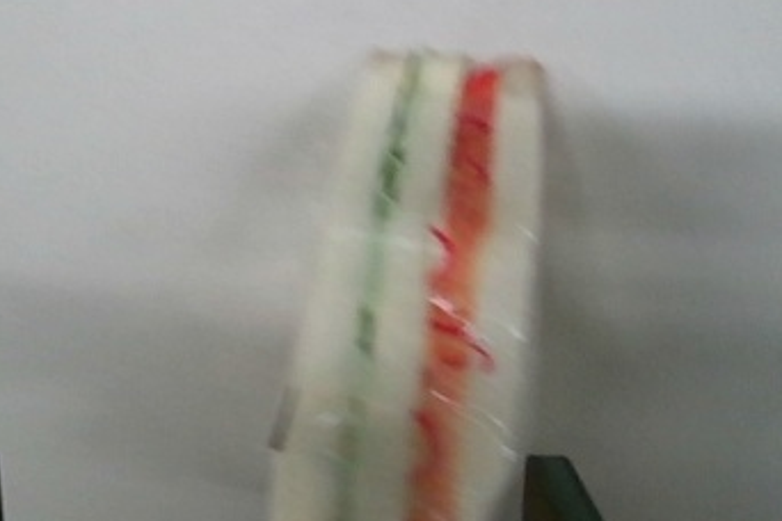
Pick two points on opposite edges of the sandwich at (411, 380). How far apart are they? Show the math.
Actual span ≈ 5.0 cm
Endpoints: (292, 354), (524, 406)
Span in the image = √((524 - 292)² + (406 - 354)²) = 238 px
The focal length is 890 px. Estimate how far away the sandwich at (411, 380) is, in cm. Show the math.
Distance from the camera = focal length · actual span / span in the image = 890 · 5.0 / 238 = 18.7 cm
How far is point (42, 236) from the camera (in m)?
0.275
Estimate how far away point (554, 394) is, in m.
0.266
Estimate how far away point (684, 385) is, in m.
0.260
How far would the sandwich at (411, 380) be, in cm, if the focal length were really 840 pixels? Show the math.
Distance from the camera = focal length · actual span / span in the image = 840 · 5.0 / 238 = 17.6 cm
